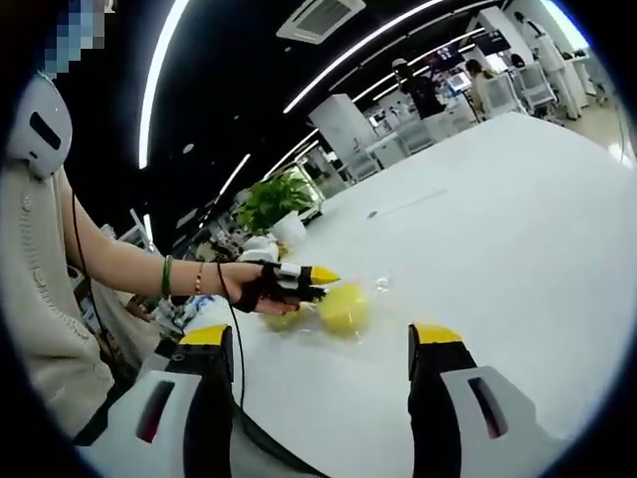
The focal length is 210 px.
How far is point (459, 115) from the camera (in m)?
2.01
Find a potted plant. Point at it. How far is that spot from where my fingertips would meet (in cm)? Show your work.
Where the fingertips would meet: at (337, 321), depth ≈ 12.8 cm
Potted plant: at (271, 209), depth ≈ 88.5 cm
Forward = object depth − fingertip depth = 88.5 − 12.8 = 75.7 cm
Right of the fingertips ≈ -22.2 cm
Down from the fingertips ≈ -16.8 cm
Straight-line distance = √(forward² + right² + down²) = √(75.7² + (-22.2)² + (-16.8)²) = 80.7 cm
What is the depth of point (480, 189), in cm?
33.6
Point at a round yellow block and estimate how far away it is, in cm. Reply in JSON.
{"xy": [343, 309], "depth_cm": 27.7}
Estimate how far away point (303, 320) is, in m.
0.39
